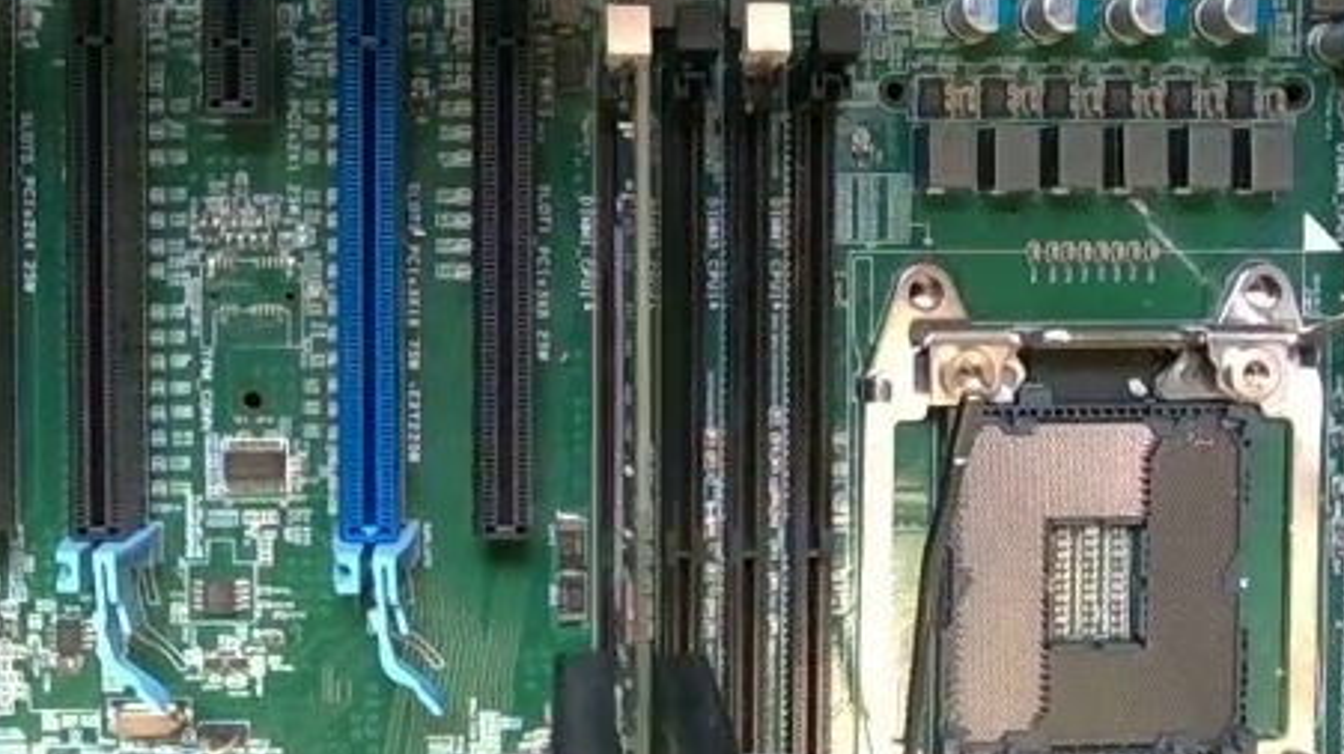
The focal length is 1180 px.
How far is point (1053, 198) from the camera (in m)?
0.189
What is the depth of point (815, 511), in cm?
18.7
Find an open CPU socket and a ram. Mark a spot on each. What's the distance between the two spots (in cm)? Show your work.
Open CPU socket: at (1098, 567), depth ≈ 19.0 cm
Ram: at (630, 388), depth ≈ 18.7 cm
Gap in the image plane ≈ 8.2 cm
Depth gap = 19.0 - 18.7 = 0.3 cm
Straight-line distance = sqrt(gap in the image plane^2 + depth gap^2) = sqrt(8.2^2 + 0.3^2) = 8.2 cm
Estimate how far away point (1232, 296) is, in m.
0.190
